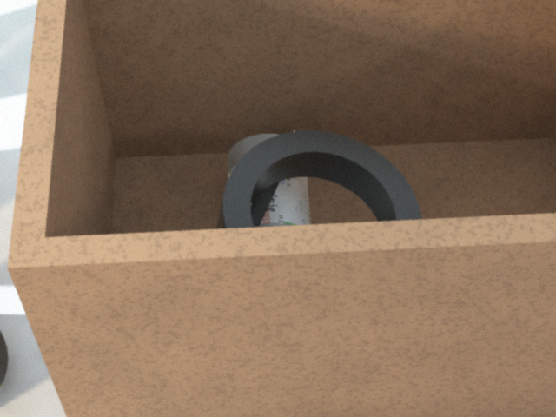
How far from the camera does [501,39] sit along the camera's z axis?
0.590 metres

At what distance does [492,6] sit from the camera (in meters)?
0.569

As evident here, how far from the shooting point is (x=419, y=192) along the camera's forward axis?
0.640m

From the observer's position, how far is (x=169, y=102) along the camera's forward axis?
61.8 cm

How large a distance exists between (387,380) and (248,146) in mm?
168

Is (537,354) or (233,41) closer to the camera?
(537,354)

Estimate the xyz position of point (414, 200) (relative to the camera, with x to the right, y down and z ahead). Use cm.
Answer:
(7.1, -0.4, 55.3)

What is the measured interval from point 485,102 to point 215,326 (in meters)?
0.258

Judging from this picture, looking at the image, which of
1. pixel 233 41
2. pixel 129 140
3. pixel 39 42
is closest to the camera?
pixel 39 42

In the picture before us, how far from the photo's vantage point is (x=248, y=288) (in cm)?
43.5

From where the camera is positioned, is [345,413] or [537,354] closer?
[537,354]

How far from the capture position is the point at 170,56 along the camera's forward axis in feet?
1.927

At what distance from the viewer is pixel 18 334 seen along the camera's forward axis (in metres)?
0.588

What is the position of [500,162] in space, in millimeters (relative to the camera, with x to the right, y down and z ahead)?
(137, -29, 653)

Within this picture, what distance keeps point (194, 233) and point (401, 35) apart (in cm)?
21.8

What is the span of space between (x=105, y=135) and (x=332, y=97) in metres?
0.134

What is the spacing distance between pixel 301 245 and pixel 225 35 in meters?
0.196

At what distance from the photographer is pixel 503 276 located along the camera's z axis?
1.436 feet

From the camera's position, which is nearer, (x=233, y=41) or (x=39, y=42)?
(x=39, y=42)

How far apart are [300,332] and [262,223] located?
0.382 feet

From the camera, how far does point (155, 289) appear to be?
0.431 metres

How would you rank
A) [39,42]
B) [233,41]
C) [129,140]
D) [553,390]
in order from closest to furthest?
[39,42] → [553,390] → [233,41] → [129,140]

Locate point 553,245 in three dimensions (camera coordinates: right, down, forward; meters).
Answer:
(0.109, 0.015, 0.420)
